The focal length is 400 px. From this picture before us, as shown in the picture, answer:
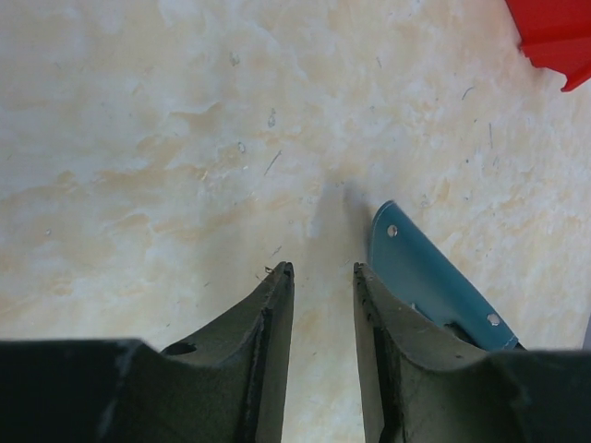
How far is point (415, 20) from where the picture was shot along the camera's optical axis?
27.7 centimetres

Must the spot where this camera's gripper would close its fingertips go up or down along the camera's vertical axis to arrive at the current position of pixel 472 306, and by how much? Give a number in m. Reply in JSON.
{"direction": "down", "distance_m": 0.027}

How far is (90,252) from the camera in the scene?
197mm

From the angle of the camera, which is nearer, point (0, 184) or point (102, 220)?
point (0, 184)

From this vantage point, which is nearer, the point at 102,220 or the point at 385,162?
the point at 102,220

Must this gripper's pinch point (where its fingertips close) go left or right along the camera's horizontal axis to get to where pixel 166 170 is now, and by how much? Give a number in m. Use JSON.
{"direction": "left", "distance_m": 0.076}

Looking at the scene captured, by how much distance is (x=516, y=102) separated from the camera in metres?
0.365

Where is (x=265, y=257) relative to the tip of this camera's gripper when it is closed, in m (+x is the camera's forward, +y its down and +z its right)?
(0.102, 0.003, -0.028)

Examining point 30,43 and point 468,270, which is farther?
point 468,270

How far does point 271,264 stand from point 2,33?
170mm

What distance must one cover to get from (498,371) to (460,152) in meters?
0.334

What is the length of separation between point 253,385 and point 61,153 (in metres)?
0.163

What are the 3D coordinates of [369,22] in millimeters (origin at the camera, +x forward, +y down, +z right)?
(256, -130, 49)

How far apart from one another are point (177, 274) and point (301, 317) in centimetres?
9.5

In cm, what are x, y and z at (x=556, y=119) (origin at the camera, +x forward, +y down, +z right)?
(41.3, -11.1, 28.5)

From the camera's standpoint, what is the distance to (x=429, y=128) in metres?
0.308

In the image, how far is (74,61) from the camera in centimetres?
17.8

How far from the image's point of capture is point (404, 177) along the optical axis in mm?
304

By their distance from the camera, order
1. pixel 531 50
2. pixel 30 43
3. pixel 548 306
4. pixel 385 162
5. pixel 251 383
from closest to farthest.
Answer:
1. pixel 251 383
2. pixel 30 43
3. pixel 385 162
4. pixel 531 50
5. pixel 548 306

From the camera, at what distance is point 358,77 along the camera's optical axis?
260 mm

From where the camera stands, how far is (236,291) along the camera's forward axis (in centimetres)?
24.5

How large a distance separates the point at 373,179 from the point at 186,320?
0.157 metres

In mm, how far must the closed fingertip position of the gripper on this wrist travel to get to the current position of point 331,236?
129

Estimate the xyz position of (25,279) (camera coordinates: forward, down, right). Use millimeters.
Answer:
(186, 26, -121)

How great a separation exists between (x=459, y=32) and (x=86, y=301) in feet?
1.032

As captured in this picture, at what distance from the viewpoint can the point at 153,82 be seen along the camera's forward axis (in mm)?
196

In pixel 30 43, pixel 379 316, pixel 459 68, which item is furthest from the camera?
pixel 459 68
